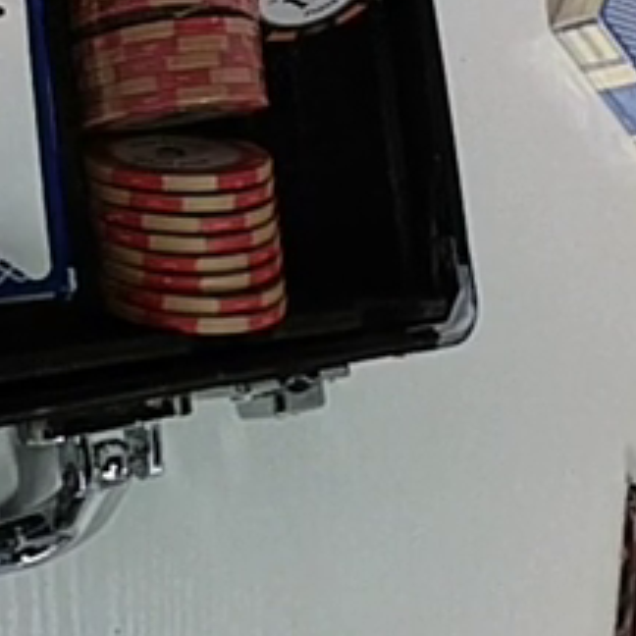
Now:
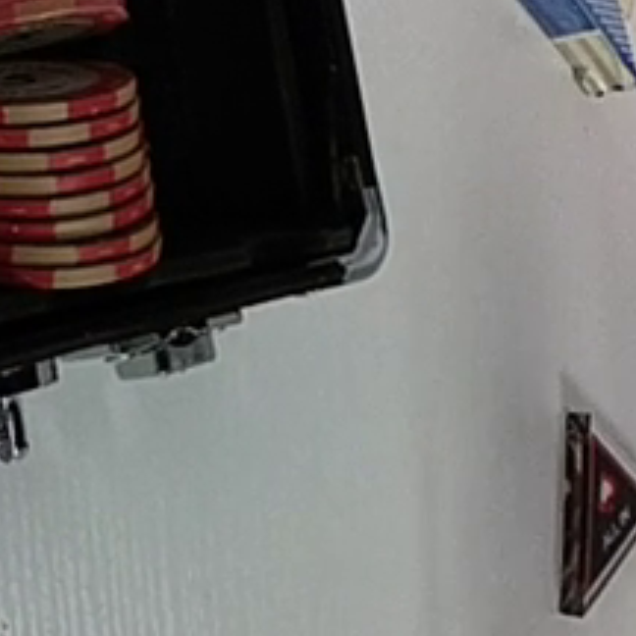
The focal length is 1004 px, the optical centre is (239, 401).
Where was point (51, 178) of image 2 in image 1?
[200, 239]
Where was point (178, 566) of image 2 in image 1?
[272, 592]
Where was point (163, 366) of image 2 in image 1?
[280, 408]
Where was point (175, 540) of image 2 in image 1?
[271, 568]
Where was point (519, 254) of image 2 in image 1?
[592, 334]
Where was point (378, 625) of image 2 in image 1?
out of view
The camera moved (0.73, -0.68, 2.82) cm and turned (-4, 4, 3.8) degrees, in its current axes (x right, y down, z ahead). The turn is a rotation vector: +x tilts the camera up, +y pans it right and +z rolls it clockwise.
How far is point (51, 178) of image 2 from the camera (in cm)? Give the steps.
Same point in image 1: (200, 239)
Lens distortion: too large to triangulate
Depth by eye ≈ 15.4 cm
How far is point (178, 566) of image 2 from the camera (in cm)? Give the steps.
Same point in image 1: (272, 592)
Lens distortion: small
With the camera's turn undone = (272, 592) rotated by (4, -4, -3.8) degrees = (212, 520)
Disparity in y = 520 - 566 = -46 px
Pixels from centre = 520 - 401 = 119 px
Depth = (focal length · move down - pixels from centre · move ahead) / disparity = (1004 · (-0.68) - 119 · 2.82) / (-46) = (-682.72 - 335.58) / (-46) = -1018.3 / (-46) = 22.1 cm
